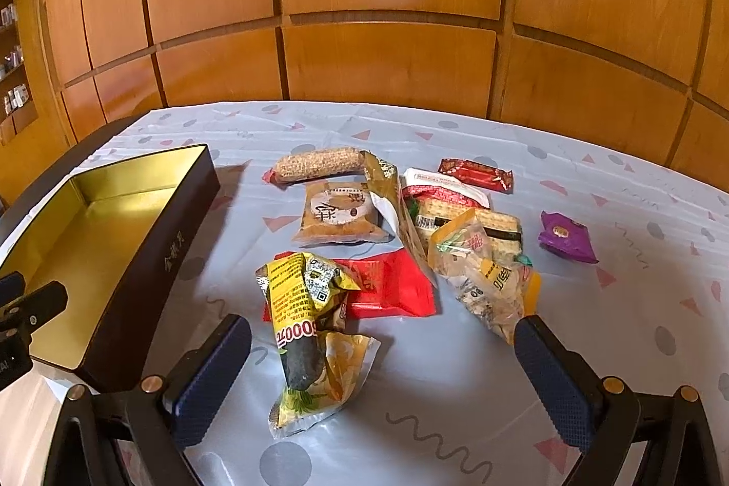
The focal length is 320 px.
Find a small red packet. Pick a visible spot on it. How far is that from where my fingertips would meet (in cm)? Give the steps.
Where the fingertips would meet: at (385, 310), depth ~ 12.9 cm
Small red packet: at (477, 173), depth ~ 32.1 cm
Ahead = object depth - fingertip depth = 32.1 - 12.9 = 19.2 cm
Right of the fingertips ~ 9.9 cm
Down from the fingertips ~ -8.9 cm
Straight-line distance = sqrt(ahead**2 + right**2 + down**2) = sqrt(19.2**2 + 9.9**2 + (-8.9)**2) = 23.4 cm
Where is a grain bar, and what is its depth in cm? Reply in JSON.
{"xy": [318, 166], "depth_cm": 31.3}
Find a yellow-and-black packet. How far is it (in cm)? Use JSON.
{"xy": [308, 327], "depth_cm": 16.1}
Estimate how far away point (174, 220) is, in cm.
22.9
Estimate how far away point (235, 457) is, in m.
0.128
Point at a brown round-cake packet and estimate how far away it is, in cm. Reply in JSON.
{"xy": [338, 217], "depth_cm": 24.9}
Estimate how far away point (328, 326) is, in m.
0.176
